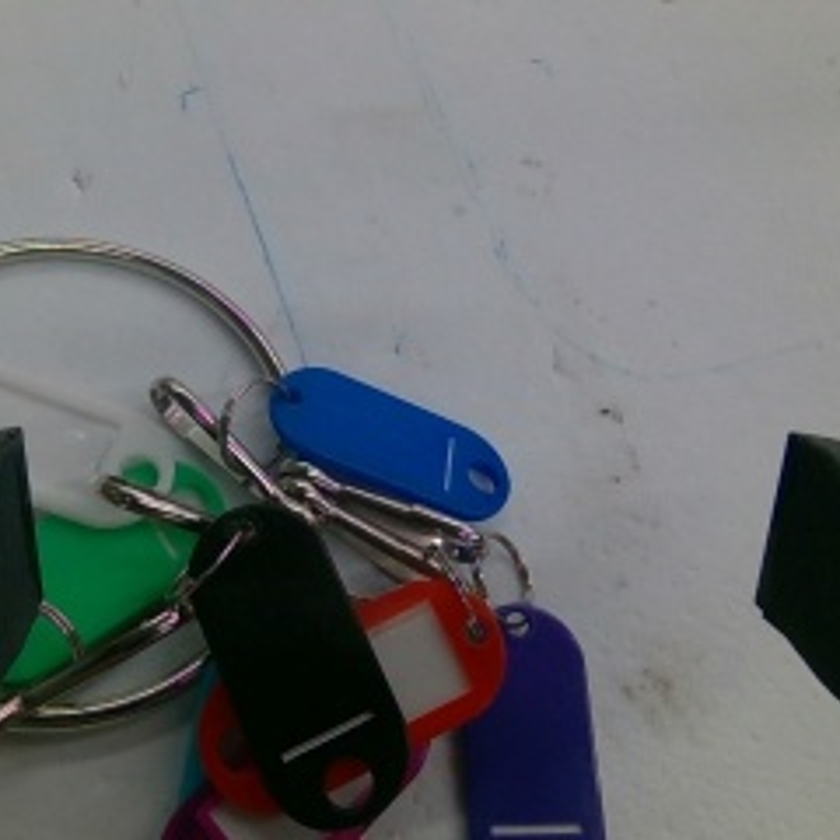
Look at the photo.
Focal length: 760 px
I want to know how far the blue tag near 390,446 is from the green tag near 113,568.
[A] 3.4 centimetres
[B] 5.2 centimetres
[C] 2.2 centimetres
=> B
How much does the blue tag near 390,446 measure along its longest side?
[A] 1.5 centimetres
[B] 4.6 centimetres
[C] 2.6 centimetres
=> B
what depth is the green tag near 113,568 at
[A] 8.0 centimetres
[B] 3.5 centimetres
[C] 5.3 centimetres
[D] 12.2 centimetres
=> D
